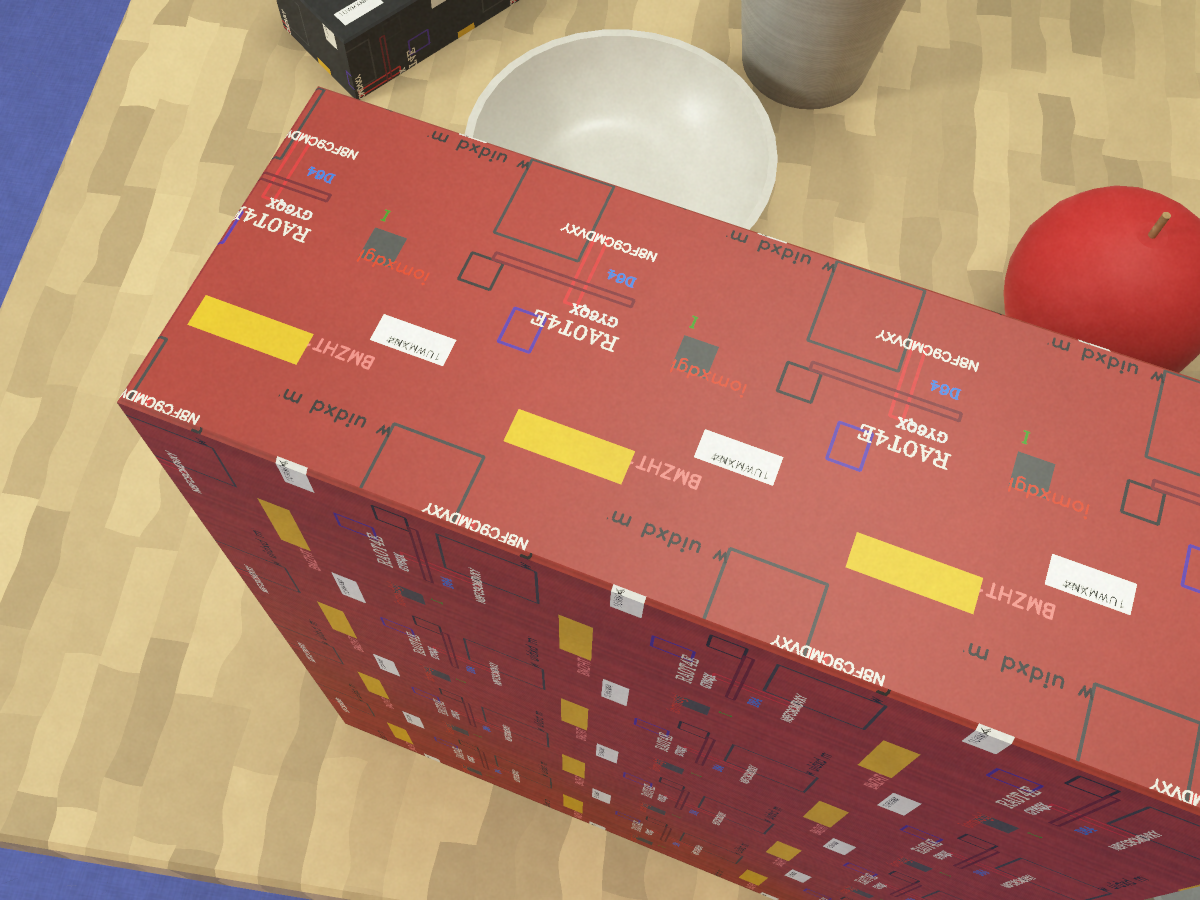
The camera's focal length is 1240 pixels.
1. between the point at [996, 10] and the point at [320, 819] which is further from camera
point at [996, 10]
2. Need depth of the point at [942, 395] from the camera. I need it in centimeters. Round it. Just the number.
19
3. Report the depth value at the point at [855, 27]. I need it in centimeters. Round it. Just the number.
43
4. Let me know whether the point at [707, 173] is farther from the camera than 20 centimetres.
yep
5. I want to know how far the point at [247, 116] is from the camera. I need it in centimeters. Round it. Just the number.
47
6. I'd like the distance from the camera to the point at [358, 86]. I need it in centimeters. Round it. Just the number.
46
